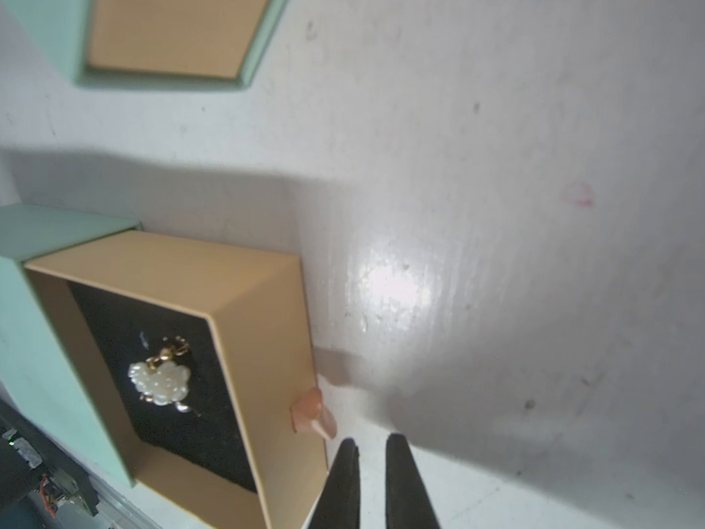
**Question:** Report the distance the small silvery earring @ column 158, row 377 lies ahead of the fingertips along the gripper's heading. Answer in centimetres. Leave out the unit.
**Answer:** 2.1

**Question:** If you want to line up with the small silvery earring @ column 158, row 377, is it a left or a right move?
**Answer:** left

